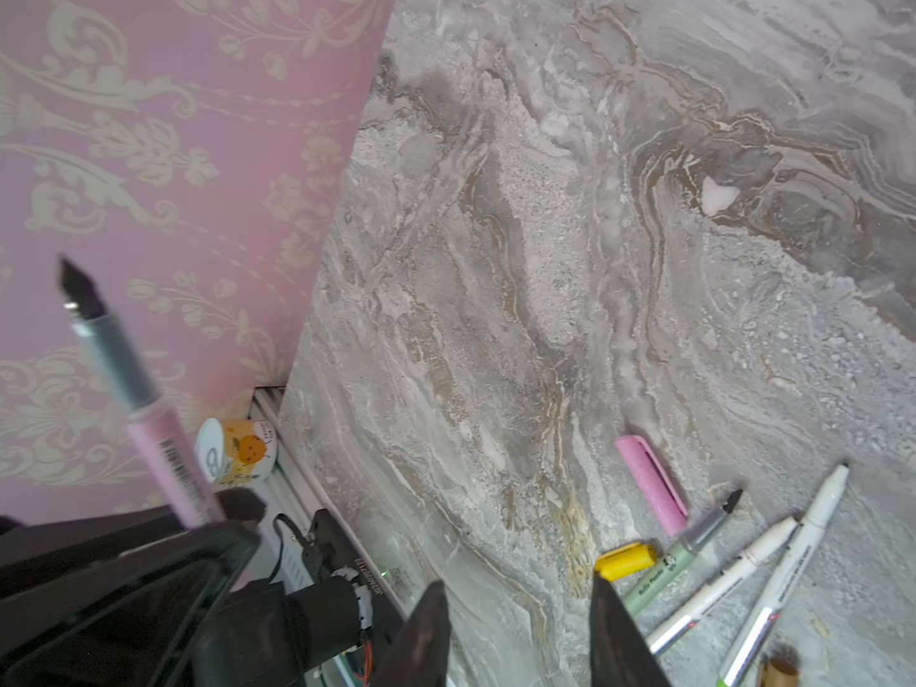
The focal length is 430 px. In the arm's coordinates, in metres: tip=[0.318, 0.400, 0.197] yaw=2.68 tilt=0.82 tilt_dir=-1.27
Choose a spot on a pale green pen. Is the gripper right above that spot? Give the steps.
Pale green pen: pixel (660, 576)
Spot straight below the gripper: (702, 480)
Error right in the image ~ -0.022 m
Error up in the image ~ -0.050 m
Image right, in the arm's axes = (cos(yaw), sin(yaw)) = (cos(2.68), sin(2.68)) = (-0.895, 0.445)
Image up, in the arm's axes = (-sin(yaw), cos(yaw)) = (-0.445, -0.895)
Move = error right * image right + error up * image up = -0.022 * (-0.895, 0.445) + (-0.050) * (-0.445, -0.895) = (0.042, 0.035) m
New position = tip + move = (0.318, 0.400) + (0.042, 0.035) = (0.360, 0.435) m
Length of the move = sqrt(0.042**2 + 0.035**2) = 0.055 m
Lined up (within 0.02 m)? 0.055 >= 0.02, so no
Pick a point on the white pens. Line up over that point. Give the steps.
White pens: pixel (725, 579)
Spot straight below the gripper: (702, 480)
Error right in the image ~ 0.012 m
Error up in the image ~ -0.046 m
Image right, in the arm's axes = (cos(yaw), sin(yaw)) = (cos(2.68), sin(2.68)) = (-0.895, 0.445)
Image up, in the arm's axes = (-sin(yaw), cos(yaw)) = (-0.445, -0.895)
Move = error right * image right + error up * image up = 0.012 * (-0.895, 0.445) + (-0.046) * (-0.445, -0.895) = (0.010, 0.047) m
New position = tip + move = (0.318, 0.400) + (0.010, 0.047) = (0.328, 0.447) m
Length of the move = sqrt(0.010**2 + 0.047**2) = 0.048 m
Lined up already (within 0.02 m)? 0.048 >= 0.02, so no
